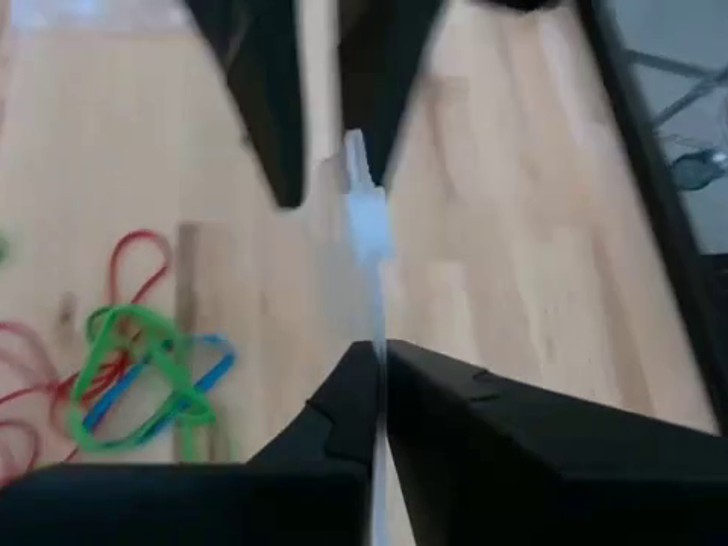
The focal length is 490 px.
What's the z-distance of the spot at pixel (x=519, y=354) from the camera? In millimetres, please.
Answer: 316 mm
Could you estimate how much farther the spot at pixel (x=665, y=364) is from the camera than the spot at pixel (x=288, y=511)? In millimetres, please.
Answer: 323 mm
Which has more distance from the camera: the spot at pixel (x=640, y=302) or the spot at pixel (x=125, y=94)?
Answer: The spot at pixel (x=640, y=302)
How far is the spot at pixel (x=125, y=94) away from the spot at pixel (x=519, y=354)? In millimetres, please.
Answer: 285 mm
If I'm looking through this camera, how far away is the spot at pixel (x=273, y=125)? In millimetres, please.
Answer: 102 mm
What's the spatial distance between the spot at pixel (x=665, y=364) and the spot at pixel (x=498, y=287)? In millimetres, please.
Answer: 139 mm
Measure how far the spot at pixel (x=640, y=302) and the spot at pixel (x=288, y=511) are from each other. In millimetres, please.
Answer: 395 mm
